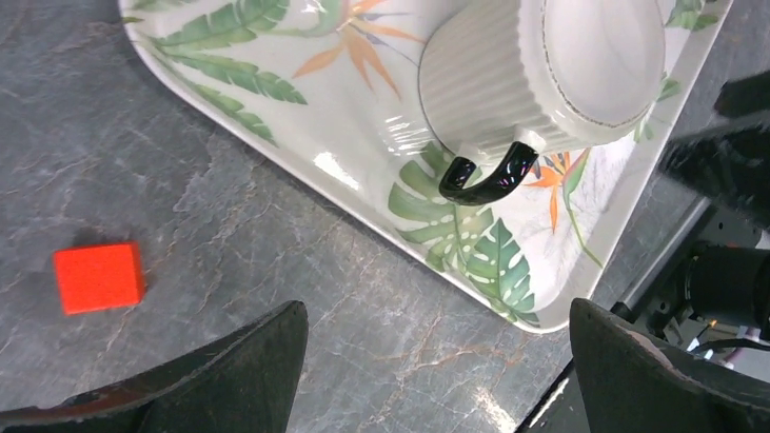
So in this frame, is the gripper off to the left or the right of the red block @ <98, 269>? Right.
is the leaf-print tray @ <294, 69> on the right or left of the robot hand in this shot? Left.
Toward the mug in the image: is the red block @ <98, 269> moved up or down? Up.
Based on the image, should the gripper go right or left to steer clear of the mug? Left.
